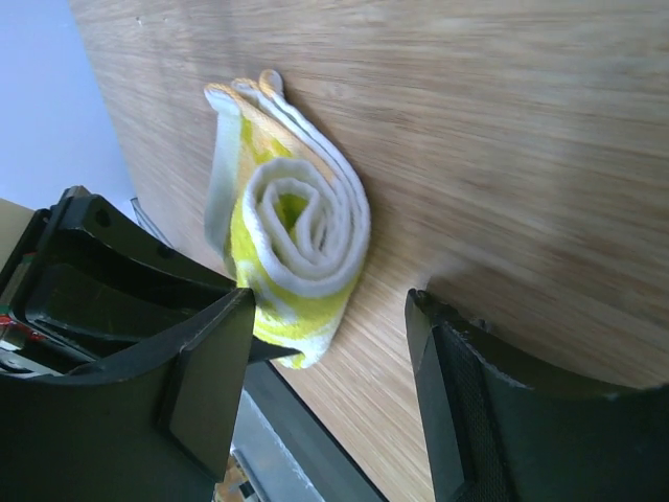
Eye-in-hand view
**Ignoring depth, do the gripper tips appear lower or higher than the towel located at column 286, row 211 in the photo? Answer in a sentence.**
In the photo, the gripper tips appear lower than the towel located at column 286, row 211.

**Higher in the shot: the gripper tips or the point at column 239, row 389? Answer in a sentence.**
In the shot, the gripper tips appear higher than the point at column 239, row 389.

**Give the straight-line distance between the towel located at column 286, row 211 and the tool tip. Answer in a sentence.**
It measures 36 mm.

